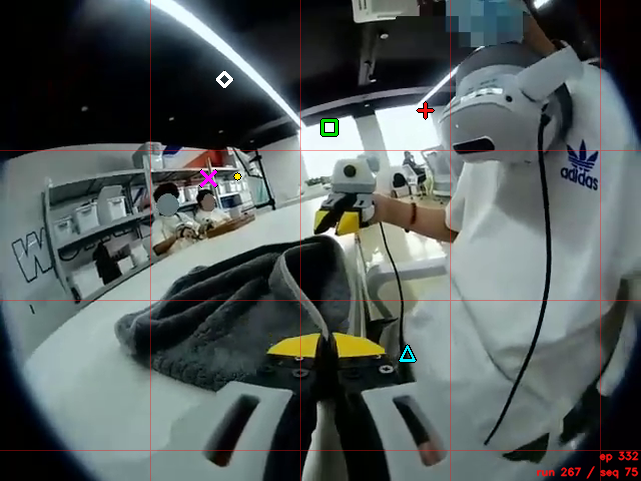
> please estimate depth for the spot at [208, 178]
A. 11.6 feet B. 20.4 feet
A
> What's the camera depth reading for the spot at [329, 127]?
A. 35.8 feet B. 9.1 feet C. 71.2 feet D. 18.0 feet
D
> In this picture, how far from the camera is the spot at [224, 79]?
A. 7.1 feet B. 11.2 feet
A
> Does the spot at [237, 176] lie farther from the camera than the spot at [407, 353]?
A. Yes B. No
A
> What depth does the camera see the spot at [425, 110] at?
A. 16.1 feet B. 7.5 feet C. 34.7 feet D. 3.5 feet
A
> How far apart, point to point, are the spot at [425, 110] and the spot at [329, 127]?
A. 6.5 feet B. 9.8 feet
B
